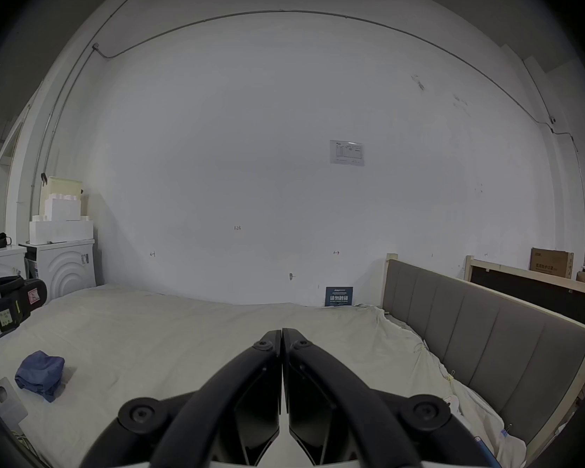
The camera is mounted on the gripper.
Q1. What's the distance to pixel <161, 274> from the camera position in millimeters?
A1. It's about 1180 mm away.

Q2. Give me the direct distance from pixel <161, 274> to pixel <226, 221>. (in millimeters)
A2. Looks like 622 mm.

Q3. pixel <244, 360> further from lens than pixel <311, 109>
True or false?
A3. False.

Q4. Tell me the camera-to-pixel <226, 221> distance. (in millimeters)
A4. 1186 mm, roughly.

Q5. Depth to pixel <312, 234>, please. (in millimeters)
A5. Estimated at 1196 mm.

